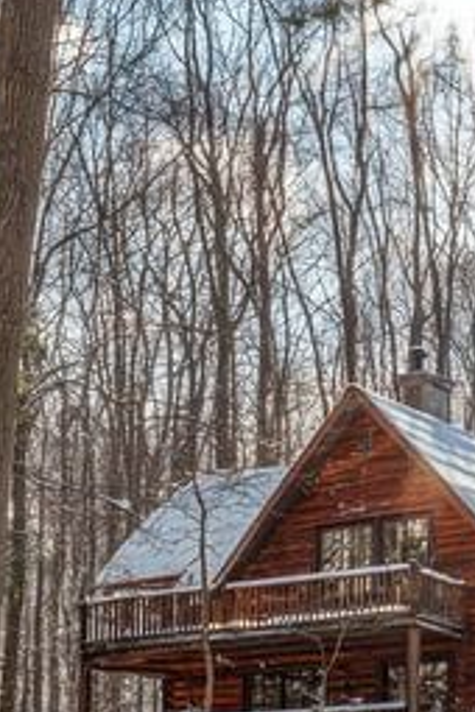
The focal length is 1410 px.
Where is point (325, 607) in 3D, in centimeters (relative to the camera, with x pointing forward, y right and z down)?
(2157, 136, 388)

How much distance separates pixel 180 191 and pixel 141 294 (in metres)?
2.60

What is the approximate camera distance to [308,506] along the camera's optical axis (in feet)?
81.2

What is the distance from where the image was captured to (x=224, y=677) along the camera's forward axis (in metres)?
25.5

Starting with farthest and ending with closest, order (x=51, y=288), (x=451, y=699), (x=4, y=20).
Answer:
(x=51, y=288) > (x=451, y=699) > (x=4, y=20)

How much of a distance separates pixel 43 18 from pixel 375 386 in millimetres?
29490

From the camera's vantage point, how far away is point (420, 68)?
3340 cm

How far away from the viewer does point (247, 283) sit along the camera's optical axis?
3123 cm

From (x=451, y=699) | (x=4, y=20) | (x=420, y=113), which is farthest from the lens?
(x=420, y=113)

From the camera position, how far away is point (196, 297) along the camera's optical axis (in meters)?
32.0

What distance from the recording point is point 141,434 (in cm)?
3266

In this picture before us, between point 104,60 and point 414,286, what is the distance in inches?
471

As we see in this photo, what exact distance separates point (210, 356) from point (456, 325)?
328 inches

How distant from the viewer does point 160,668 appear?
82.5 feet

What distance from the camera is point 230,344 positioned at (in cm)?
2910

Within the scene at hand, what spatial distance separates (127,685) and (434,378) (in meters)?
17.2

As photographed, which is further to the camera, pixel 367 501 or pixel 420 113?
pixel 420 113

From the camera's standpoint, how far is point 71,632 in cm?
3480

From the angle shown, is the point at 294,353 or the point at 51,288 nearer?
the point at 51,288

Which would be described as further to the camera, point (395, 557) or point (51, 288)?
point (51, 288)

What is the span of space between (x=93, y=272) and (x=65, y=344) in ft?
8.64

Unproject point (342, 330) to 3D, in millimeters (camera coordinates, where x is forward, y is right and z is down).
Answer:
(34613, 2545, -592)

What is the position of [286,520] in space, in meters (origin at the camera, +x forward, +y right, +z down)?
(25.02, 0.87, 2.93)
